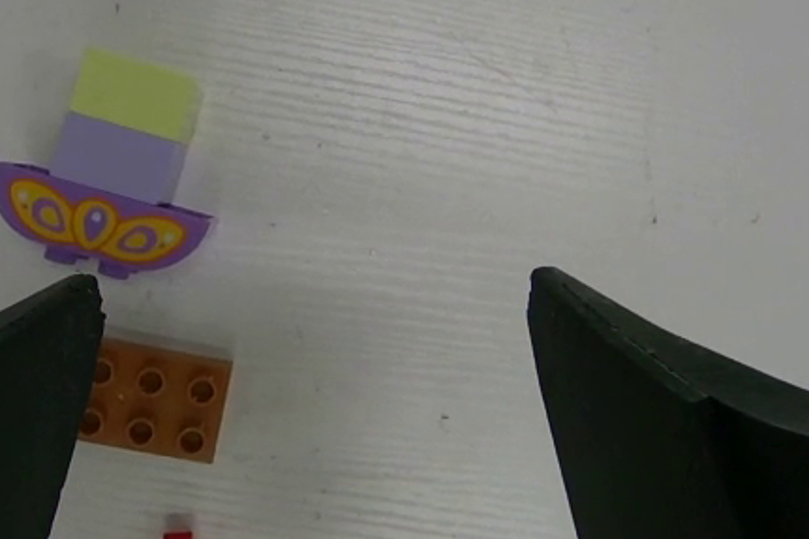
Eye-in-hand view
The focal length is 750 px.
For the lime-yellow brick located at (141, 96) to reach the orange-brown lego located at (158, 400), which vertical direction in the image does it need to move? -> Down
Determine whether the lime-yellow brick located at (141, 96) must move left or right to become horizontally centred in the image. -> Right
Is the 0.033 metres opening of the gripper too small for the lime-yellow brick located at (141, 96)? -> Nope
